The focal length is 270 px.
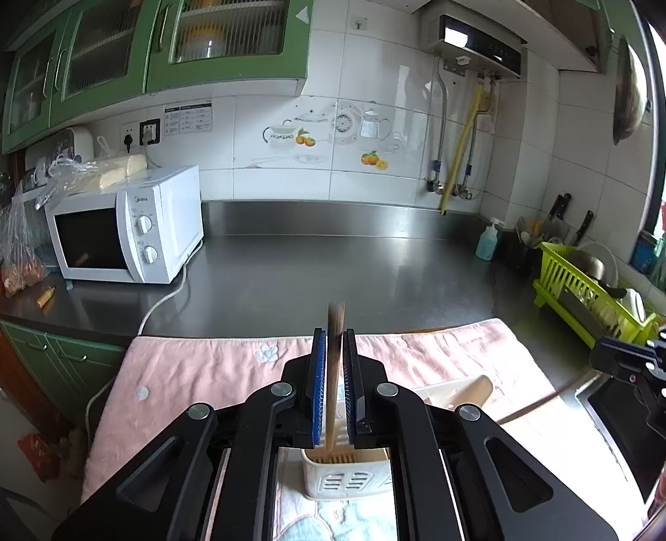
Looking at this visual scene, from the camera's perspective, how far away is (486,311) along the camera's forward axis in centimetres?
60.8

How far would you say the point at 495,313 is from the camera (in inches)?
23.68

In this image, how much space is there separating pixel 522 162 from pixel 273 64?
911 millimetres

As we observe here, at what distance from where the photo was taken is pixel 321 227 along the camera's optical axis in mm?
939

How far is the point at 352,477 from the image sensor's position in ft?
0.582

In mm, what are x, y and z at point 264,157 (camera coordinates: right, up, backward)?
(-225, 371, -804)

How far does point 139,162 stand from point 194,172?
8.26 inches

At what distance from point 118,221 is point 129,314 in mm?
211

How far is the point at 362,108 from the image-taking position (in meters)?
0.769

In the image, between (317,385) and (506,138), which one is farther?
(506,138)

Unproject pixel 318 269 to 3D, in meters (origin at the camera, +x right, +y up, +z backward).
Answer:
(-0.039, 0.002, -0.727)

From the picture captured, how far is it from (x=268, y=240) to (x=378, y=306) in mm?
461

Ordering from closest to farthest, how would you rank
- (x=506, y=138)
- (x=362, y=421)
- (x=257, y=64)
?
(x=362, y=421)
(x=257, y=64)
(x=506, y=138)

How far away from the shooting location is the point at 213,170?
79.0 centimetres

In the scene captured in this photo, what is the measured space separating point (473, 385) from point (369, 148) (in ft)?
2.669

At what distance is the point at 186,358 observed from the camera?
0.387 metres

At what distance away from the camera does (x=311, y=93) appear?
0.722 metres

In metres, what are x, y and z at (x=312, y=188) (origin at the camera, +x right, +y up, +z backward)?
(-0.070, 0.279, -0.887)

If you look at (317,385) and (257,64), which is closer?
(317,385)

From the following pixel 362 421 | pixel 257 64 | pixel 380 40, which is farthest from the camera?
pixel 380 40

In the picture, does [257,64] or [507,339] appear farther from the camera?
[507,339]

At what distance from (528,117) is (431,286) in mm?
767

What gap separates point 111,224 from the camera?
465mm
